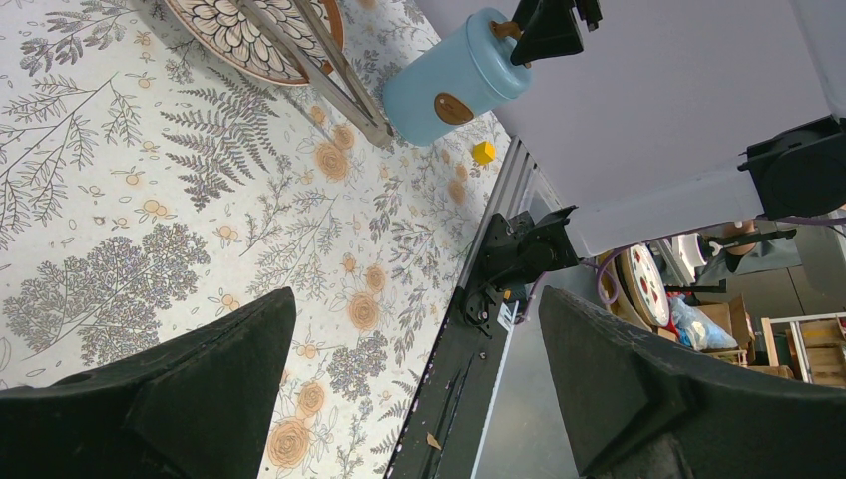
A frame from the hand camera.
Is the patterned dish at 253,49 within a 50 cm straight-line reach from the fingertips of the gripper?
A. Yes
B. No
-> A
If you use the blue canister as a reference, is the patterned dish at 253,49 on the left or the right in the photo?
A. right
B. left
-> B
